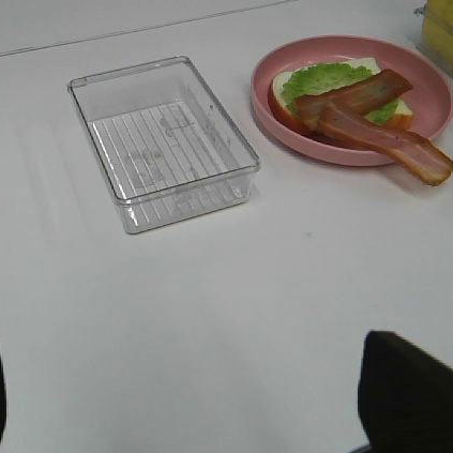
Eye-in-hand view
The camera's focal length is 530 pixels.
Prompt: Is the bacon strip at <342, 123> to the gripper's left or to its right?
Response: Right, no doubt.

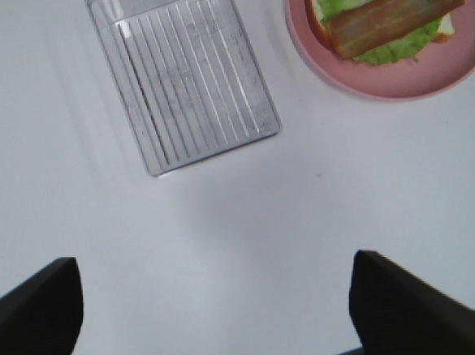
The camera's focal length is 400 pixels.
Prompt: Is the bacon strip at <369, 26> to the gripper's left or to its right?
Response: Right, no doubt.

